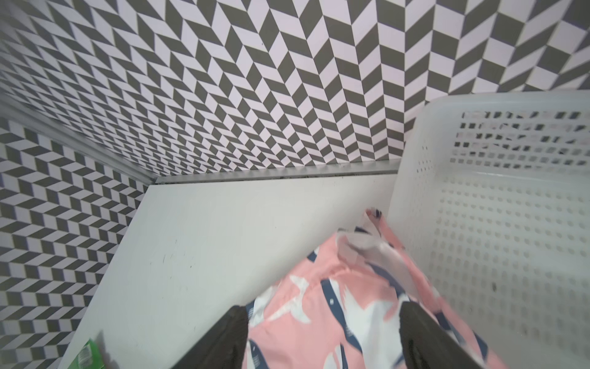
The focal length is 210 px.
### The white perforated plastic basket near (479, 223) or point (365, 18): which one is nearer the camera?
point (365, 18)

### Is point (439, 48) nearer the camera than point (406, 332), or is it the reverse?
point (406, 332)

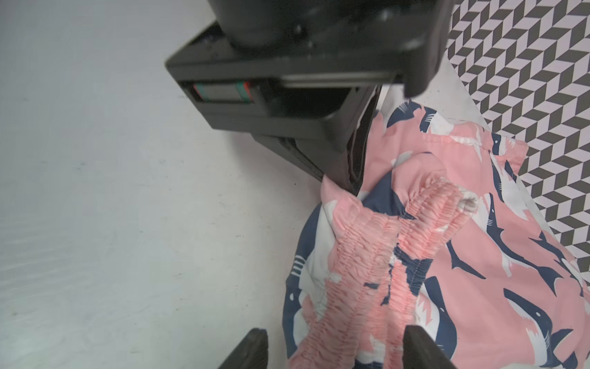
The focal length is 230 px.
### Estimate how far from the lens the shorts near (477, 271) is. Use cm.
18.9 cm

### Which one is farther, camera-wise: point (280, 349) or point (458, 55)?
point (458, 55)

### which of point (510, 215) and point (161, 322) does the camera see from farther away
point (510, 215)

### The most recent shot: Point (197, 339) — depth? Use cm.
12.5 cm

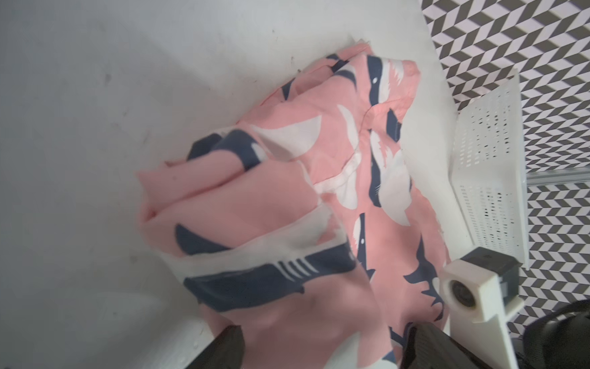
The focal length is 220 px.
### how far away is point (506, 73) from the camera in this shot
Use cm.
41.8 cm

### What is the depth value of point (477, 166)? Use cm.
37.8 cm

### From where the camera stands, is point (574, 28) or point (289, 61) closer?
point (289, 61)

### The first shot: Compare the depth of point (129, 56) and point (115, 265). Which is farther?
point (115, 265)

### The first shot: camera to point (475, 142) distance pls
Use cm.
26.2 cm

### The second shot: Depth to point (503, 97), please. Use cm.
47.6 cm

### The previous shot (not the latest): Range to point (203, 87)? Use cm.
9.4 cm

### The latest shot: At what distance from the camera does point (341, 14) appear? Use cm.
21.3 cm

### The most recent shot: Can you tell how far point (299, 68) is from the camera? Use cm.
16.7 cm

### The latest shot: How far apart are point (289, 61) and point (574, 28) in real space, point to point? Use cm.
49.4 cm

